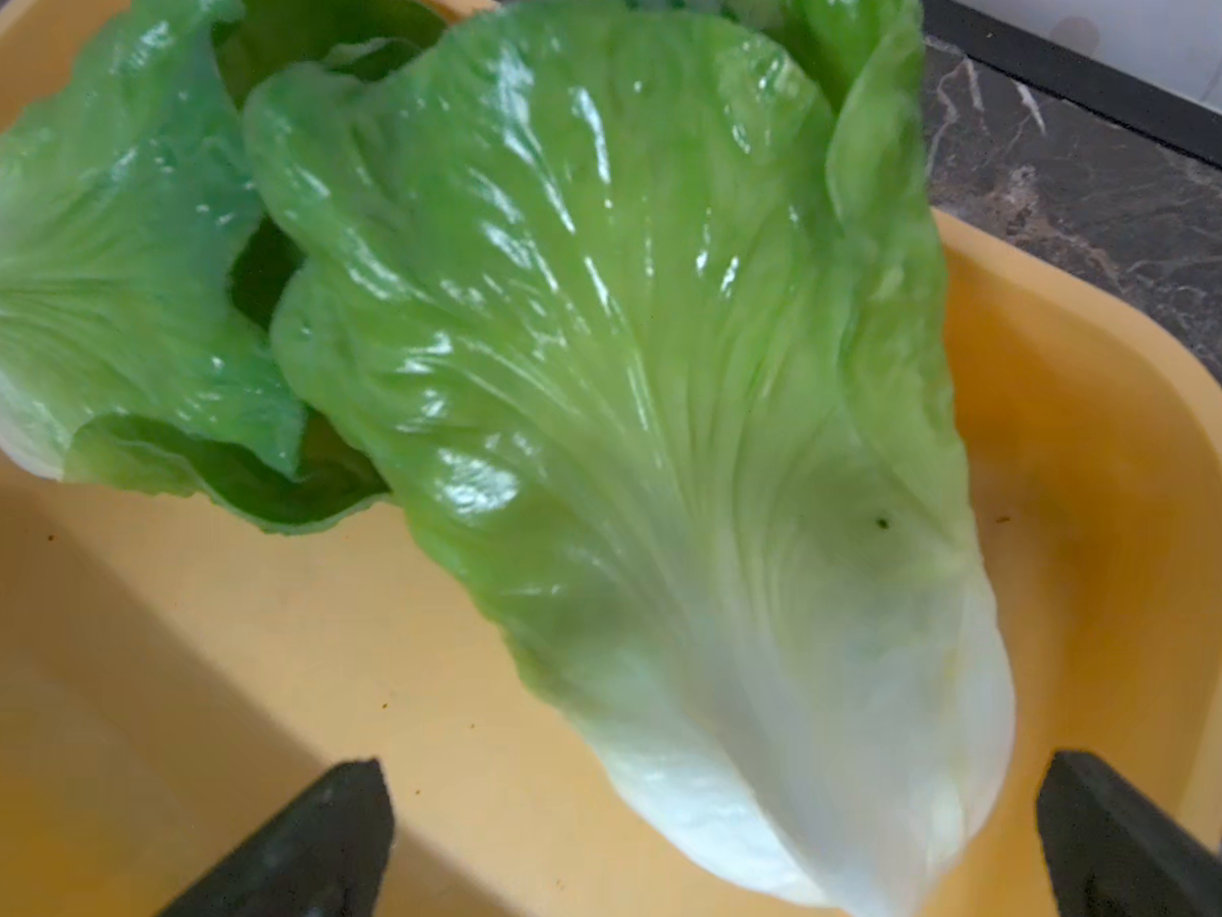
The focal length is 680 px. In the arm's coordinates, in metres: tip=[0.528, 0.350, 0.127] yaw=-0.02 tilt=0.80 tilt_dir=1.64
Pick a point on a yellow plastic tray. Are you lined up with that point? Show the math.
Yellow plastic tray: at (48, 675)
Spot straight below the gripper: (727, 770)
Offset right in the image ≈ -0.218 m
Offset up in the image ≈ 0.011 m
Image right, in the arm's axes = (cos(yaw), sin(yaw)) = (cos(-0.02), sin(-0.02)) = (1.000, -0.020)
Image up, in the arm's axes = (-sin(yaw), cos(yaw)) = (0.020, 1.000)
Move = offset right × image right + offset up × image up = -0.218 × (1.000, -0.020) + 0.011 × (0.020, 1.000) = (-0.218, 0.015) m
Target = tip + move = (0.528, 0.350) + (-0.218, 0.015) = (0.310, 0.365) m
Distance to move = √((-0.218)² + 0.015²) = 0.219 m
Lined up (within 0.02 m)? 0.219 ≥ 0.02, so no
